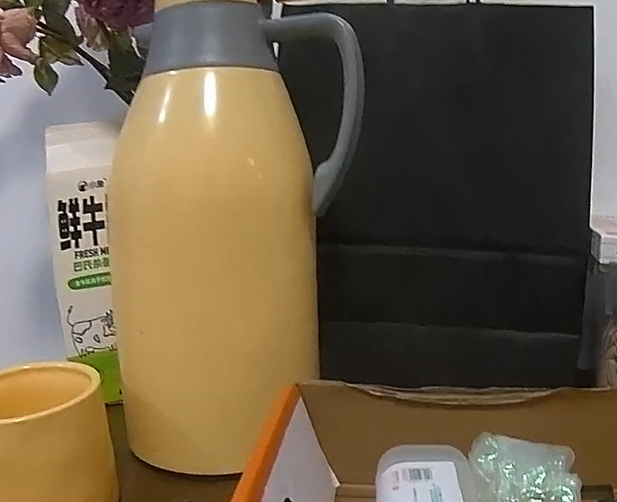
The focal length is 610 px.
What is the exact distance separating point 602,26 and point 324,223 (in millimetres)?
333

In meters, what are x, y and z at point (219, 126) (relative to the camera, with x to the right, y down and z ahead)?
(-0.053, -0.074, 0.349)

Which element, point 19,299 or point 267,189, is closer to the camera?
point 267,189

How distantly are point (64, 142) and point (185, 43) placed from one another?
172mm

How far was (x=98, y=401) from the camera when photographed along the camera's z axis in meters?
0.316

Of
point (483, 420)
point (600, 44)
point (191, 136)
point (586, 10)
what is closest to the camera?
point (483, 420)

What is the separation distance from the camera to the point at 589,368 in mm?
464

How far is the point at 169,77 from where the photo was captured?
0.357m

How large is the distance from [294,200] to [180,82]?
10.2 cm

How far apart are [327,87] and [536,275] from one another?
223mm

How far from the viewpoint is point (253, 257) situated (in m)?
0.357

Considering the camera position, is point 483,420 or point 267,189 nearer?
point 483,420

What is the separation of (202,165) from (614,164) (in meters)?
0.398

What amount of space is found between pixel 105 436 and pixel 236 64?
23.1 cm

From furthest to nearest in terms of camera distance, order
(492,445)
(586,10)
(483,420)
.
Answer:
1. (586,10)
2. (483,420)
3. (492,445)

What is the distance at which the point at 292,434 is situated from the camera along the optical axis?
0.940ft

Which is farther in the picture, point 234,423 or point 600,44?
point 600,44

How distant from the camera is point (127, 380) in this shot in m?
0.374

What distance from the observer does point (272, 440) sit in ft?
0.840

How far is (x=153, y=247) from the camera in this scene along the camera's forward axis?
351 mm

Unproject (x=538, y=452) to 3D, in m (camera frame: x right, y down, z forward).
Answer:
(0.107, 0.092, 0.256)

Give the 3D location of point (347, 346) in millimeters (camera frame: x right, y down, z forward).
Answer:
(31, 78, 488)

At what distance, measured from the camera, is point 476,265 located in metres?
0.458
